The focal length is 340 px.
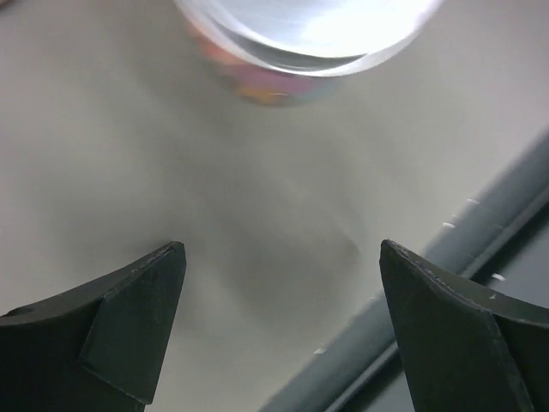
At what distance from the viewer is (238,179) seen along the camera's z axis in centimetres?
15.4

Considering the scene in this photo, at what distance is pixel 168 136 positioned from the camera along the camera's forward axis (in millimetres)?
148

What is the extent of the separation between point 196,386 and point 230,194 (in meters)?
0.093

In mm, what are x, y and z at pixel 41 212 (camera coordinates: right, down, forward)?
(-101, 2, 141)

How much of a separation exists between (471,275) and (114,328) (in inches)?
7.16

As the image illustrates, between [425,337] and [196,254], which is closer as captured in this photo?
[425,337]

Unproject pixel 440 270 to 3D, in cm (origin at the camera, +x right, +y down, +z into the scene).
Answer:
(5.2, 2.1, 10.7)

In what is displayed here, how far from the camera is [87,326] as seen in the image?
7.7 centimetres

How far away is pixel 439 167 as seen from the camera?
0.171 meters

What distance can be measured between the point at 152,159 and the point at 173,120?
0.064 feet

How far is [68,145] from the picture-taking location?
141 mm

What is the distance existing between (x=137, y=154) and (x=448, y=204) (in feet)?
0.505

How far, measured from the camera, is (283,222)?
6.27 inches

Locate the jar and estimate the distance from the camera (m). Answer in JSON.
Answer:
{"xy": [300, 39], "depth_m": 0.088}

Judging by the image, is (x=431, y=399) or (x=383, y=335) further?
(x=383, y=335)

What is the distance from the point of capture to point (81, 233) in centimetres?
14.4

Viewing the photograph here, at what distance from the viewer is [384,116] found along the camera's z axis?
164 millimetres

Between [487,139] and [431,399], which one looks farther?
[487,139]
